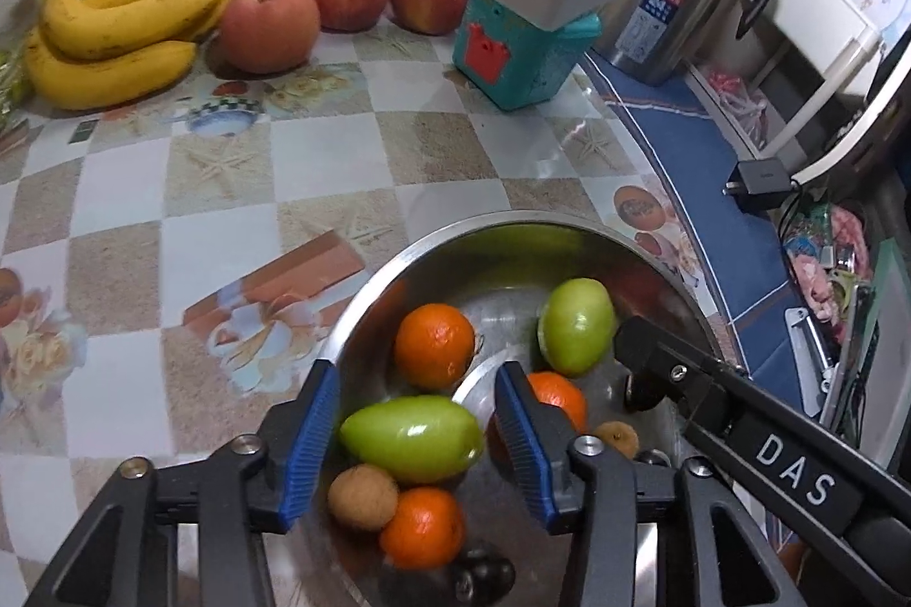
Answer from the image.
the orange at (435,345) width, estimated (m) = 0.03
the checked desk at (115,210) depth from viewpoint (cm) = 18
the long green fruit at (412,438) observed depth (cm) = 14
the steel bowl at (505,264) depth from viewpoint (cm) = 20
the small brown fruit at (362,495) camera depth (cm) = 12
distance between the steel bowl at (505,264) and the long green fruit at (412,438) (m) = 0.10
